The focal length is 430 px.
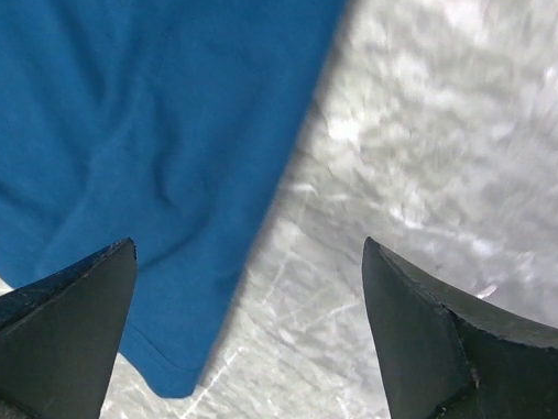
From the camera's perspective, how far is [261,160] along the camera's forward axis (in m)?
0.18

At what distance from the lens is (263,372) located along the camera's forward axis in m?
0.23

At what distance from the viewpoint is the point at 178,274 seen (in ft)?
0.70

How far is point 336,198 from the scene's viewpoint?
186mm

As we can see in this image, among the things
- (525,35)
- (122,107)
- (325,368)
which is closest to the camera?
(525,35)

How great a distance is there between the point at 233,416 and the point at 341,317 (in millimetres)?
102

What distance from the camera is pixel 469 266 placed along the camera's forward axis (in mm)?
179

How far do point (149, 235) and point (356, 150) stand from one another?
0.356 feet

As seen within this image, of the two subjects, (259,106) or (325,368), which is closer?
(259,106)

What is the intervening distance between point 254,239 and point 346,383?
0.09 meters

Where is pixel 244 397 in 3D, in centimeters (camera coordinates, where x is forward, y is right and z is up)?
(24.7, -1.9, -10.6)

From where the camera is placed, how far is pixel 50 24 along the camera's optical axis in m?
0.19

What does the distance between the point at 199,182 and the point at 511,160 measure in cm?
12.5

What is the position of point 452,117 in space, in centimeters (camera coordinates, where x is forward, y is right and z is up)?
(16.0, 6.4, 3.4)

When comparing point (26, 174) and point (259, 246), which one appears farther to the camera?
point (26, 174)

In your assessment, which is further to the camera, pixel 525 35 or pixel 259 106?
pixel 259 106

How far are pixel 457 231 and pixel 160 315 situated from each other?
0.15 metres

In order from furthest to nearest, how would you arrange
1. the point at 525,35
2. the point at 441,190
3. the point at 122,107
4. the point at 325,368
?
the point at 325,368
the point at 122,107
the point at 441,190
the point at 525,35

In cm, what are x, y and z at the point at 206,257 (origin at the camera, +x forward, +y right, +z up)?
(20.5, -3.5, -2.3)

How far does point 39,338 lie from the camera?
0.09m

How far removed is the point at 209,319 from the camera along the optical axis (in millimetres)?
220

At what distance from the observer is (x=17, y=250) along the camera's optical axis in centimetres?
25.4
